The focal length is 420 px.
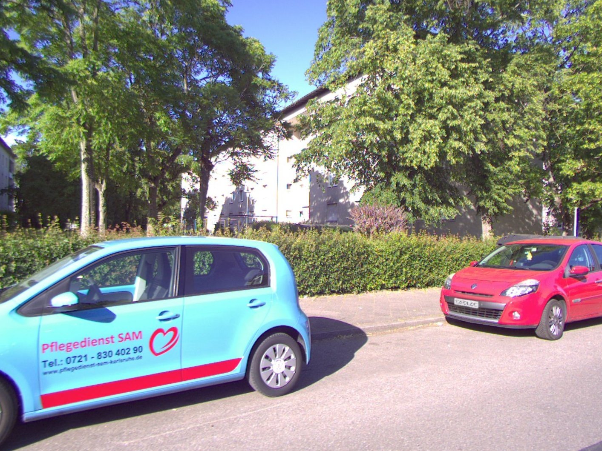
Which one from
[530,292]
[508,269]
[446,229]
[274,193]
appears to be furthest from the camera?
[274,193]

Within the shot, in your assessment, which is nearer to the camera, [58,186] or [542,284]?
[542,284]

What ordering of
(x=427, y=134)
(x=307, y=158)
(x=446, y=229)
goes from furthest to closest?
(x=446, y=229)
(x=307, y=158)
(x=427, y=134)

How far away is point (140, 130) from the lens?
17.3 metres

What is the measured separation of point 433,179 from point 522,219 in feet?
52.6

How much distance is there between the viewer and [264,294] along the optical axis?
156 inches

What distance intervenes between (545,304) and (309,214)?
3157 cm

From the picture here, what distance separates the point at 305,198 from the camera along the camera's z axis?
43.4 metres

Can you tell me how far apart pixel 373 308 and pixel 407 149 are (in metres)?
9.55

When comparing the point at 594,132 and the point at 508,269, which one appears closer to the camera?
the point at 508,269

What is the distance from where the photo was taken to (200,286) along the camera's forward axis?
5.04m

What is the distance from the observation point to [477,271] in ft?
23.9

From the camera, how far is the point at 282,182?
1743 inches

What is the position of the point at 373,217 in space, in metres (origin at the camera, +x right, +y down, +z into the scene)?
(2.94, -0.32, 17.49)

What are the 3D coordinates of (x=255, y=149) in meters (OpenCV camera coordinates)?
(-2.20, -3.48, 19.85)

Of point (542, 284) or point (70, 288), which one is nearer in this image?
point (70, 288)

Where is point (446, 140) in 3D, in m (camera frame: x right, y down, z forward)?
(5.68, -3.22, 17.02)

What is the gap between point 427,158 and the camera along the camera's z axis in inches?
632

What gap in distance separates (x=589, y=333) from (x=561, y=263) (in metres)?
1.13

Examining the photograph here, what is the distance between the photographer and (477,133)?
1747cm

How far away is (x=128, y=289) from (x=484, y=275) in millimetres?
5457

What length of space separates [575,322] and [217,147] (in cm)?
1475

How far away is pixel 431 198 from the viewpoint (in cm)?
1831
